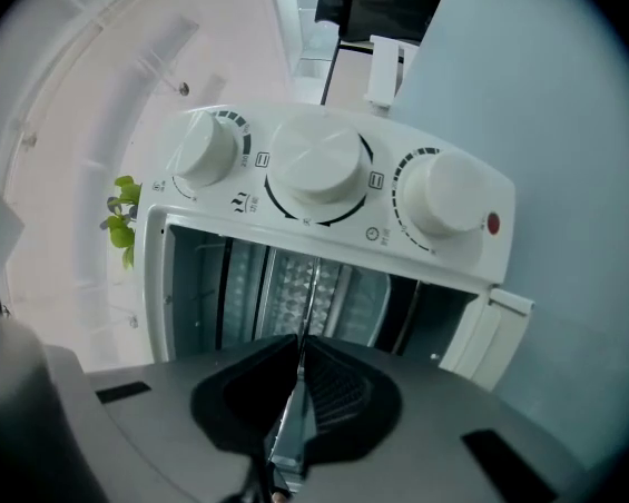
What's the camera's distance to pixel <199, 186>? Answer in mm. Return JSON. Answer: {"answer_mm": 74}
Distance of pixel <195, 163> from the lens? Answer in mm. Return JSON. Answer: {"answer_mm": 60}
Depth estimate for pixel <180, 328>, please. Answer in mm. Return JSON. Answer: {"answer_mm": 112}
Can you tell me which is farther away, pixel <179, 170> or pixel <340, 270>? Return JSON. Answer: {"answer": "pixel <340, 270>"}
